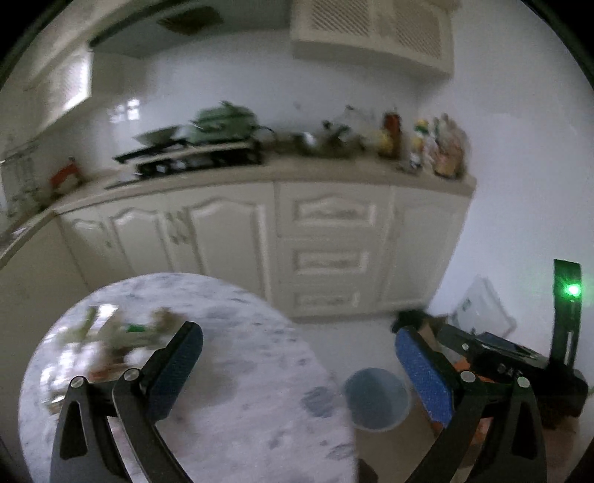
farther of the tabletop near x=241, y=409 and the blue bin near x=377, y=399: the blue bin
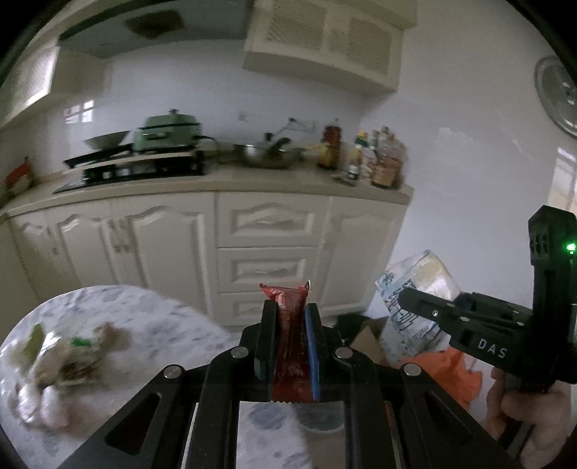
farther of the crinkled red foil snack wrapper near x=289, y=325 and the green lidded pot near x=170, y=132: the green lidded pot
